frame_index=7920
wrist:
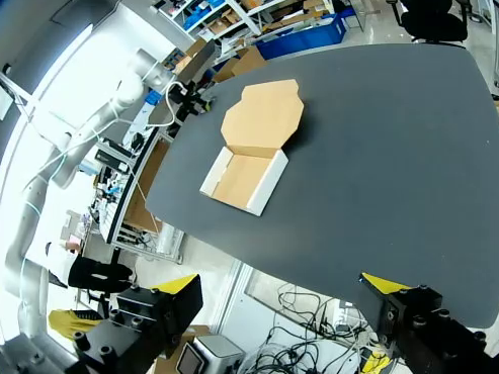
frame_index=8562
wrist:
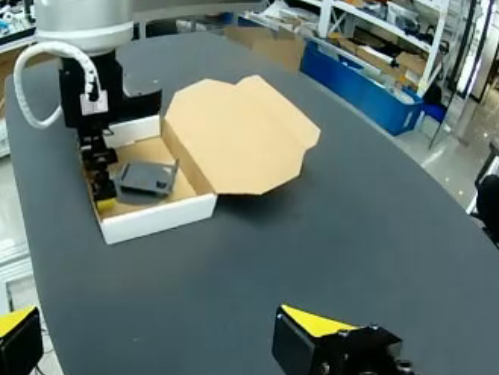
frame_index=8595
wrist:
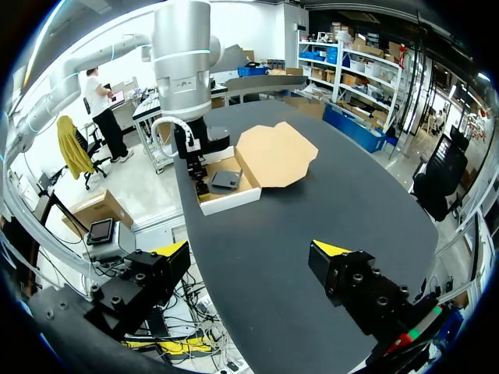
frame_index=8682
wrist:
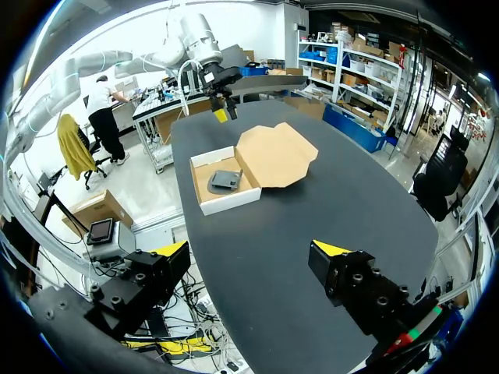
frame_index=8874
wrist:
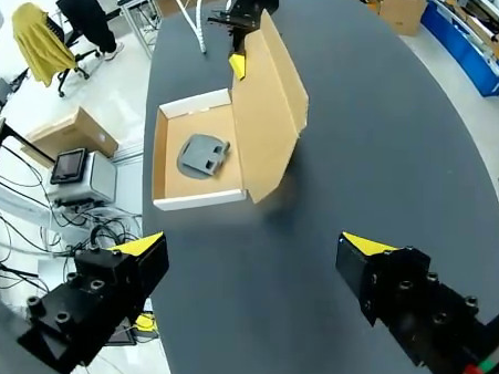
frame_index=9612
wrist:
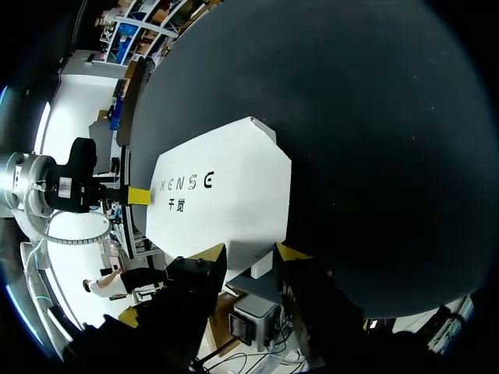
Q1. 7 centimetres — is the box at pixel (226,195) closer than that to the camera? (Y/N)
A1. N

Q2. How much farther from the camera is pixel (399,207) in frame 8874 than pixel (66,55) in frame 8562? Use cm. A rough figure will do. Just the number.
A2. 8

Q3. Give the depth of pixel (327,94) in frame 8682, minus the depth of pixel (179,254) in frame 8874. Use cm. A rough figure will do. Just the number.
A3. 225

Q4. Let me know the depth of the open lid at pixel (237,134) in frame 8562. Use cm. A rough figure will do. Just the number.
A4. 44

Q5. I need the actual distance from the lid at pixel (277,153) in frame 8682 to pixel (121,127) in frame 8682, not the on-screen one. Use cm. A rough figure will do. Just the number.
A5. 373

